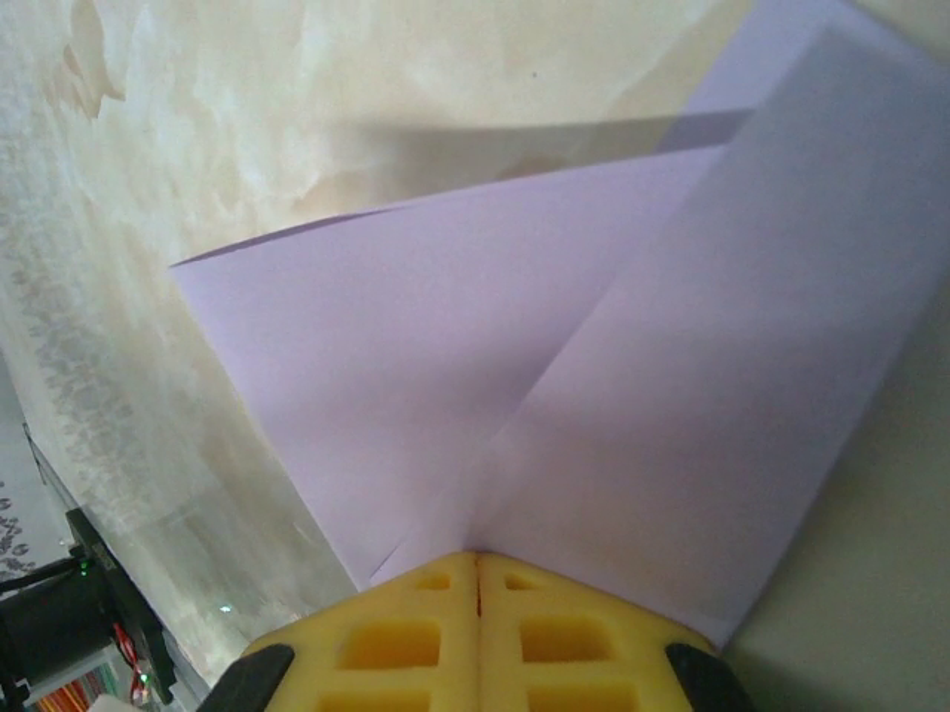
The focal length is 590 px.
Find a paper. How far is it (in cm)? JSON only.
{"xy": [661, 463], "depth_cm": 6.4}
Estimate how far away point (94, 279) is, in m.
0.220
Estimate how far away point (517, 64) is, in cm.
6.2
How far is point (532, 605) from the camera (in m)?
0.073
